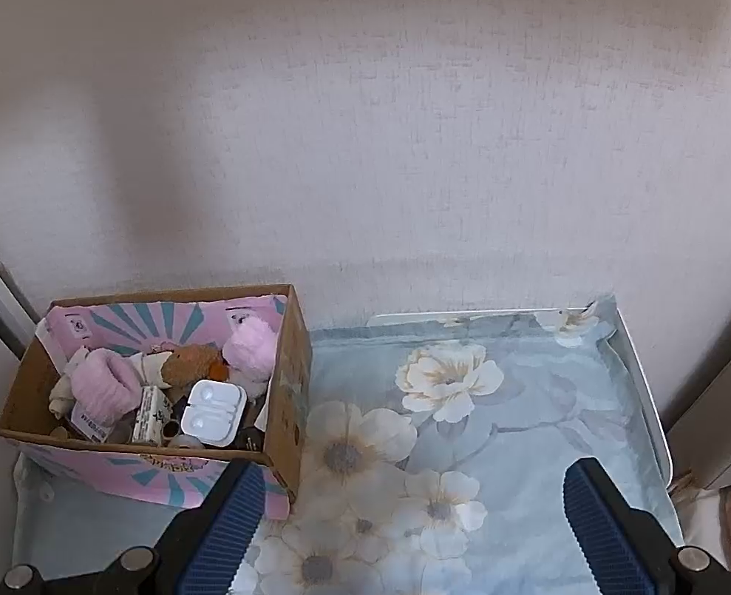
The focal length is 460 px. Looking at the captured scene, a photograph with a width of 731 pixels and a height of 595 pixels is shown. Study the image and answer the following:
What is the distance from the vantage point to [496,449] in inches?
15.31

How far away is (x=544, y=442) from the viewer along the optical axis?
38.8 centimetres

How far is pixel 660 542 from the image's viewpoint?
68 mm

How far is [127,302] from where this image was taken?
41.9 cm

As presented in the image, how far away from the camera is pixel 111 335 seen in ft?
1.488

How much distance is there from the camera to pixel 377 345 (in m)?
0.469

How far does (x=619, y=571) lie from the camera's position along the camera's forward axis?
2.80 inches

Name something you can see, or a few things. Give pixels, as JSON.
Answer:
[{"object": "white wall", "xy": [412, 136]}, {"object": "floral cloth", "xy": [485, 447]}]

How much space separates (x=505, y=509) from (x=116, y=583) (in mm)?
355

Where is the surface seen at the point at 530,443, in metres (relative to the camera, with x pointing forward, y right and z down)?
(0.389, 0.153, 0.135)

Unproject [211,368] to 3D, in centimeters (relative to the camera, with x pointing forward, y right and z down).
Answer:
(43.7, -15.6, 6.9)

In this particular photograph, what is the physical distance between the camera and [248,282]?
1.406 ft
